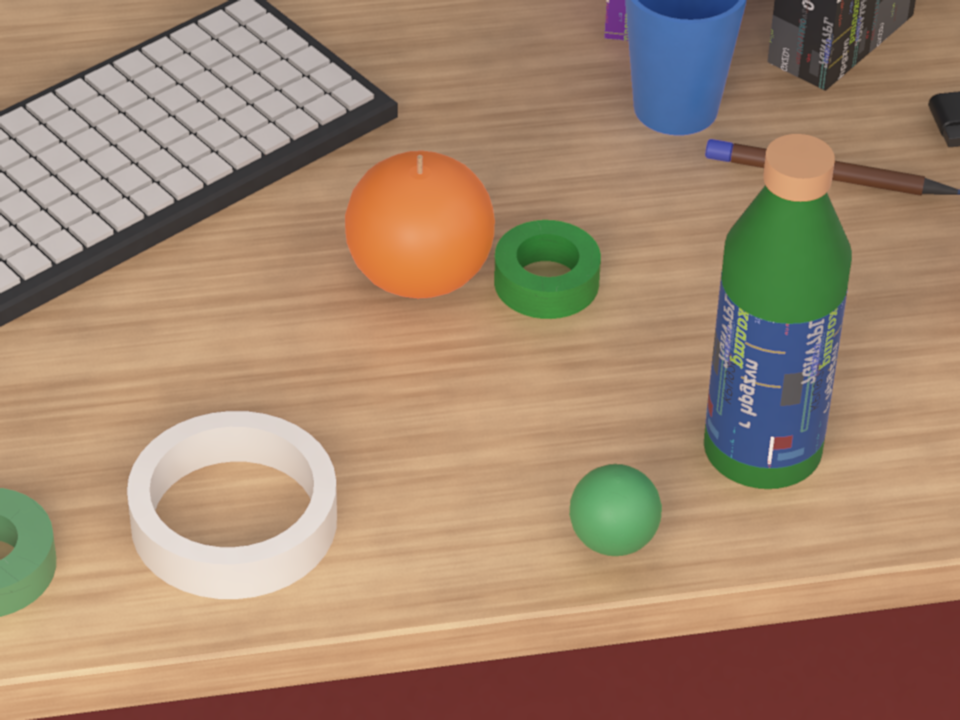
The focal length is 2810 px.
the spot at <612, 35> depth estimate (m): 1.58
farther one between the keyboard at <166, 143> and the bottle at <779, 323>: keyboard
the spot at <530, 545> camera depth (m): 1.31
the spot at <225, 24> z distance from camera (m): 1.56
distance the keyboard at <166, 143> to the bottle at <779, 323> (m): 0.39
